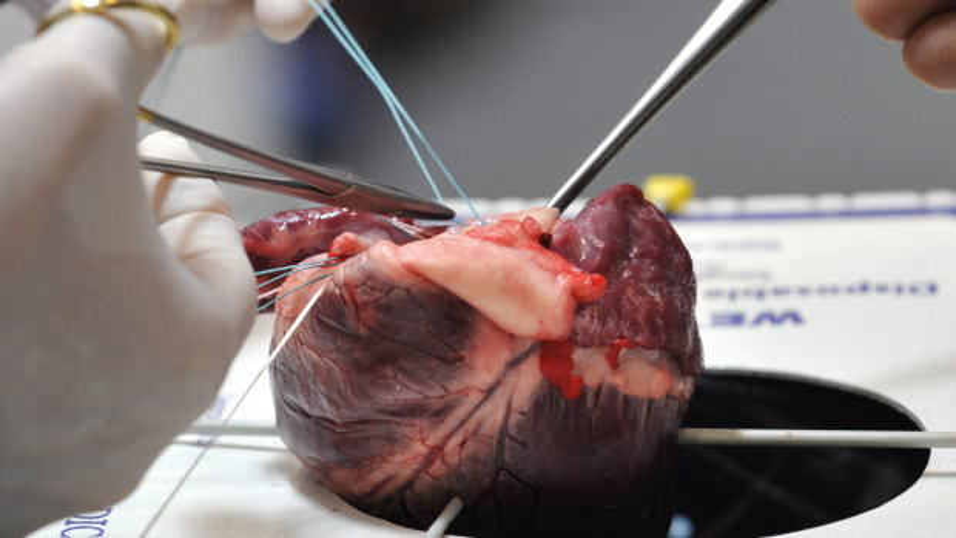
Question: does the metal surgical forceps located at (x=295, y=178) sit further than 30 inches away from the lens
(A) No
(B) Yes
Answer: A

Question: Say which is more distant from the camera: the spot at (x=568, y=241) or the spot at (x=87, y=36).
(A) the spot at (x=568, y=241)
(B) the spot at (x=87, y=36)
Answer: A

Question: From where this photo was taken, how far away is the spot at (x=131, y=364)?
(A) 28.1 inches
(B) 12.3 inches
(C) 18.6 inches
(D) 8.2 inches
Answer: B

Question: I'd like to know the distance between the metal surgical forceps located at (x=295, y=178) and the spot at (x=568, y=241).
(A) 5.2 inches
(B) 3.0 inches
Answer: B

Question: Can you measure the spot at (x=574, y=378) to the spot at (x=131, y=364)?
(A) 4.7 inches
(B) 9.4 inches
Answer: A

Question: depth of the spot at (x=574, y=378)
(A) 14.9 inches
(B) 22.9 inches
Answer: A

